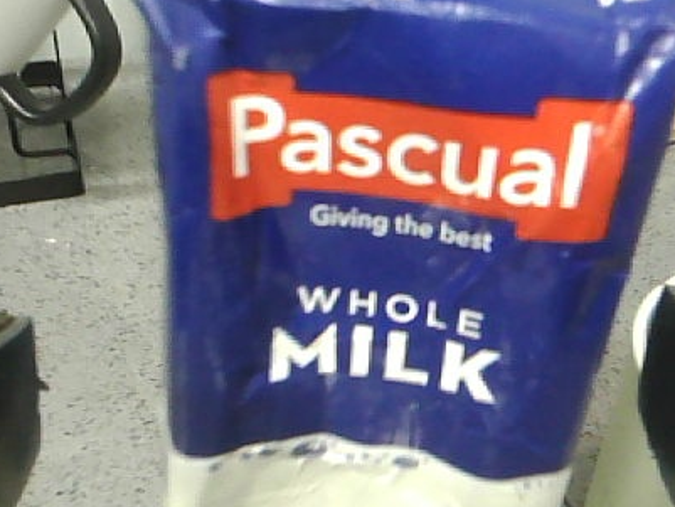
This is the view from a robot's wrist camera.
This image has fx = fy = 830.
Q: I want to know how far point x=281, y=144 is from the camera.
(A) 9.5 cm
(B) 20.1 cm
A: (A) 9.5 cm
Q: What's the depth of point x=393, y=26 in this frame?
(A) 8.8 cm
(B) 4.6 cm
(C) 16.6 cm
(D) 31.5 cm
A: (A) 8.8 cm
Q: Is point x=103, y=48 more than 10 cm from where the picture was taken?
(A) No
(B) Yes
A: (B) Yes
